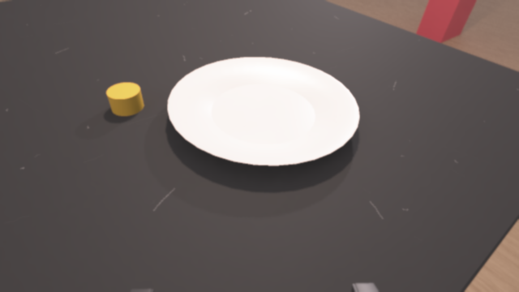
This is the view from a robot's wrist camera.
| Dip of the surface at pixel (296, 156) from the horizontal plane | 18° |
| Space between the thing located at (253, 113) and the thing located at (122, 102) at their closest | 3.2cm |
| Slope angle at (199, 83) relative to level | 19° |
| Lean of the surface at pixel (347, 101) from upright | 71° |
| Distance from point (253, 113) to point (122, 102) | 13.3cm |
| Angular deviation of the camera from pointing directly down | 49° |
